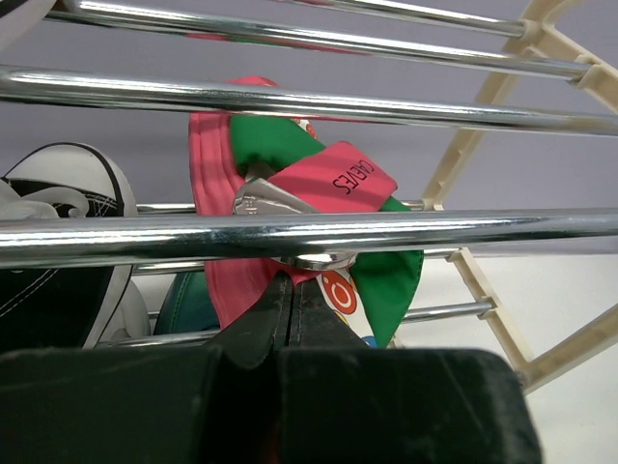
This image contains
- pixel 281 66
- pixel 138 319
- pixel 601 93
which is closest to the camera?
pixel 601 93

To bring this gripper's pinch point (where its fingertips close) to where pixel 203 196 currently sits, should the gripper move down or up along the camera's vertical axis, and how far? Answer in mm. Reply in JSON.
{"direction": "up", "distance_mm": 33}

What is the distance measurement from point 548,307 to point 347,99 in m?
0.585

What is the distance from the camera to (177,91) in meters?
0.113

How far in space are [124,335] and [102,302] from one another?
154mm

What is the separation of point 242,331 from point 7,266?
0.157ft

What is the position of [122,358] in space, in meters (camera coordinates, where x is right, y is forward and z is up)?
(-0.017, 0.033, -0.011)

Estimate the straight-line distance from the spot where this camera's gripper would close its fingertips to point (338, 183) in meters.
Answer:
0.042

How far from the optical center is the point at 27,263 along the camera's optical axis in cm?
7.2

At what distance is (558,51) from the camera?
9.23 inches

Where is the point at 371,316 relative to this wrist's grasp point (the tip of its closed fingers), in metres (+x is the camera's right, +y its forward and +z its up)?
(0.035, 0.039, -0.023)

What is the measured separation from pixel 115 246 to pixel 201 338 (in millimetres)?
174

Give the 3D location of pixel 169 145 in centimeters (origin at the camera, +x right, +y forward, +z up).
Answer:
(-14.5, 38.4, 9.4)

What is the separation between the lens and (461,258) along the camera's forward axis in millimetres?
317

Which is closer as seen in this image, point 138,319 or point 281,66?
point 281,66

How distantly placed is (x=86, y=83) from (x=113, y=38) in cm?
23.8

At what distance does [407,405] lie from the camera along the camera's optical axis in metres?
0.031

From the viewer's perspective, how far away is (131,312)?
14.17 inches

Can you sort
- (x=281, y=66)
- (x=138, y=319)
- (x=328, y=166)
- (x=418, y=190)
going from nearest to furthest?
(x=328, y=166) → (x=281, y=66) → (x=138, y=319) → (x=418, y=190)

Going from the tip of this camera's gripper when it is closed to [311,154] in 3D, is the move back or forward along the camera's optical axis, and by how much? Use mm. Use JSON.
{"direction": "forward", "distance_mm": 24}

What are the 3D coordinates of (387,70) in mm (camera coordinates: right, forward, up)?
(72, 356, 158)

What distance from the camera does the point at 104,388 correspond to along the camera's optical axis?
32 millimetres

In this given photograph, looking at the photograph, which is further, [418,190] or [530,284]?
[530,284]

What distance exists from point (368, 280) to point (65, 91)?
0.149 m

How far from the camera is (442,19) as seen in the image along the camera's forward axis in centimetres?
22.2

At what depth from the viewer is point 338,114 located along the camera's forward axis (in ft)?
0.413

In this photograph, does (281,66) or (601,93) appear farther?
(281,66)
